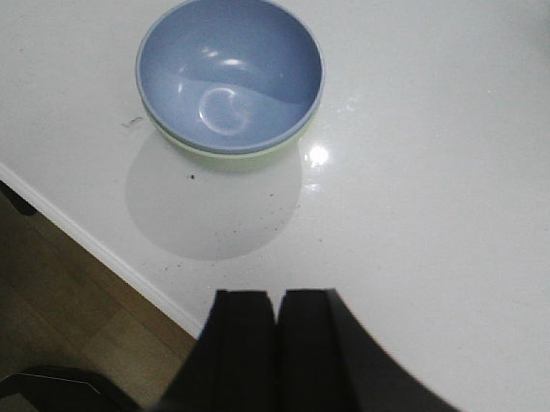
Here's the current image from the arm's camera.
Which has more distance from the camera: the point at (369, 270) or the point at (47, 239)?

point at (47, 239)

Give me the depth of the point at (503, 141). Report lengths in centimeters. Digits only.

41.5

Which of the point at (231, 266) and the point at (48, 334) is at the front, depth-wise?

point at (231, 266)

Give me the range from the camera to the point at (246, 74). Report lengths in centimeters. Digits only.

39.7

